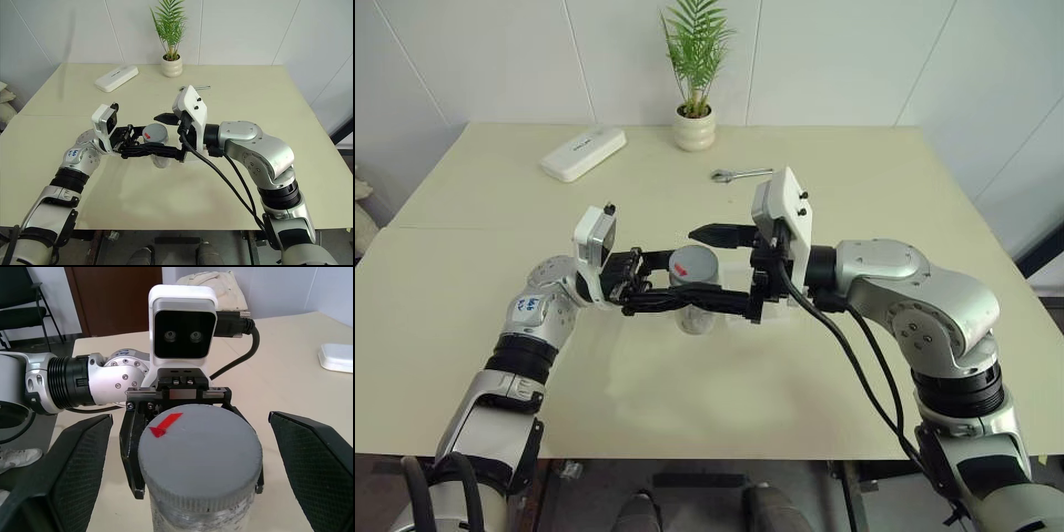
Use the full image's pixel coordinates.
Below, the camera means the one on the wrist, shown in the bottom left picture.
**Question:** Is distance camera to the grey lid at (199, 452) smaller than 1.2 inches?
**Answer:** No

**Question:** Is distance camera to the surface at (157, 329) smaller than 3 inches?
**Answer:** No

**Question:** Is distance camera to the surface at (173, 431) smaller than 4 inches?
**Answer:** Yes

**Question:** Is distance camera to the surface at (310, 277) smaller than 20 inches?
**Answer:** No

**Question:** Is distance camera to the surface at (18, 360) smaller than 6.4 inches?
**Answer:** No

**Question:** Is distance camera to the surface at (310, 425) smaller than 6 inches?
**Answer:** Yes

